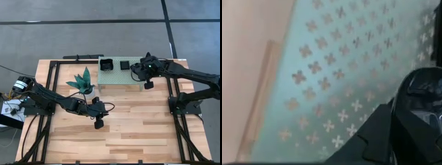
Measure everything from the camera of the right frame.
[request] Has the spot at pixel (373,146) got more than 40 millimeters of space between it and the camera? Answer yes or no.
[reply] yes
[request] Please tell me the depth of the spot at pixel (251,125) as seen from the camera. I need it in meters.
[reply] 0.260
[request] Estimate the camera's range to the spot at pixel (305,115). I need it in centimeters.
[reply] 14.2
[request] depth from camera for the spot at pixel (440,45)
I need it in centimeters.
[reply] 16.1
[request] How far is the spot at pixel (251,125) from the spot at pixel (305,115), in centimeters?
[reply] 13.7
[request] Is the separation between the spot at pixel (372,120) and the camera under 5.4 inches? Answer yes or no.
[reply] yes
